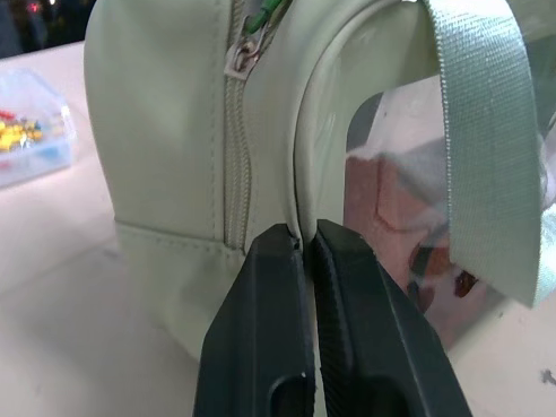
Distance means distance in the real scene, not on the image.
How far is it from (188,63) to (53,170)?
0.239 metres

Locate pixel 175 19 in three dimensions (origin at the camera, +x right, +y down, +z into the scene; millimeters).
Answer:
(-29, -54, 125)

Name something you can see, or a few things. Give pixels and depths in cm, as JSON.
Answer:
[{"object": "light green strap", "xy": [480, 146], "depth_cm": 10.0}]

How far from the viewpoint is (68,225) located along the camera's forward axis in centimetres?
27.3

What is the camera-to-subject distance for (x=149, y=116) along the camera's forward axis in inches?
5.46

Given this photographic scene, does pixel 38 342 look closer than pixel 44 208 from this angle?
Yes

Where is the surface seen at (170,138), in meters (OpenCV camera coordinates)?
(-0.033, -0.022, 0.136)

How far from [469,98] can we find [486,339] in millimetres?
143

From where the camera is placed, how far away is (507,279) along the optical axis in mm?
118

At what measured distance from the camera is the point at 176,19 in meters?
0.125

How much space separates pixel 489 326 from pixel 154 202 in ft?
0.524

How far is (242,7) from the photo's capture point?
112 mm

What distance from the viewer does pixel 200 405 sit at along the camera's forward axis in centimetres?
6.0

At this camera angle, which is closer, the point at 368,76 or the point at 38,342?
the point at 368,76

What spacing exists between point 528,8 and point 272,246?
0.084 m

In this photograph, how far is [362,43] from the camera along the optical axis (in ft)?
0.306

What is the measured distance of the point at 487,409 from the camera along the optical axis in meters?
0.176

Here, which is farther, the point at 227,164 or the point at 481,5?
the point at 227,164
